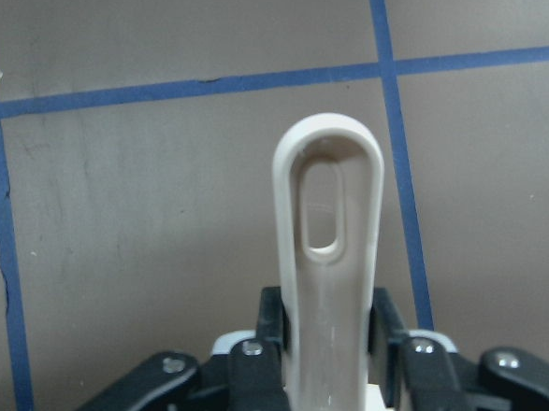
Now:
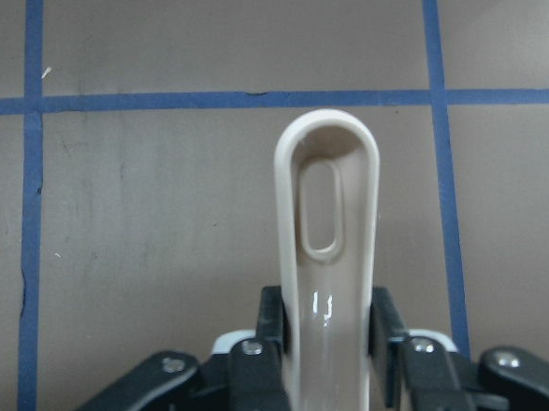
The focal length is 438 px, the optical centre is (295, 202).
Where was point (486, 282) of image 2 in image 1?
[442, 242]
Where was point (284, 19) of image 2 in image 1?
[230, 2]
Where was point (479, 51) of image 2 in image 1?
[424, 19]
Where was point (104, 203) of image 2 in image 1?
[72, 200]
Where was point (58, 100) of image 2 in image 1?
[15, 103]
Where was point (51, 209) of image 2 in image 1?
[22, 211]
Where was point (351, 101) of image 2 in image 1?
[302, 80]
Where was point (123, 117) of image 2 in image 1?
[81, 114]
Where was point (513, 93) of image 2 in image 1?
[460, 59]
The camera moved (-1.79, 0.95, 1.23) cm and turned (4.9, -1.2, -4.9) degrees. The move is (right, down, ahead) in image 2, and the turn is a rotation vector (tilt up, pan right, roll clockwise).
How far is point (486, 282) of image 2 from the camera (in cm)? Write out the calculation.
Match in image 1: (442, 242)
Lens distortion: small
With the camera's turn undone = (442, 242) rotated by (-4.9, 1.2, 4.9) degrees = (449, 294)
Parallax in x = 449 − 486 = -37 px
Pixels from centre = 449 − 295 = 154 px
Depth = (focal length × move right − pixels from centre × move ahead) ÷ parallax = (438 × (-1.79) − 154 × 1.23) ÷ (-37) = (-784.02 − 189.42) ÷ (-37) = -973.44 ÷ (-37) = 26.3 cm
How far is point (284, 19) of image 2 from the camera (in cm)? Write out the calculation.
Match in image 1: (230, 2)
Lens distortion: small
With the camera's turn undone = (230, 2) rotated by (-4.9, 1.2, 4.9) degrees = (257, 42)
Parallax in x = 257 − 284 = -27 px
Pixels from centre = 257 − 295 = -38 px
Depth = (focal length × move right − pixels from centre × move ahead) ÷ parallax = (438 × (-1.79) − (-38) × 1.23) ÷ (-27) = (-784.02 − (-46.74)) ÷ (-27) = -737.28 ÷ (-27) = 27.3 cm
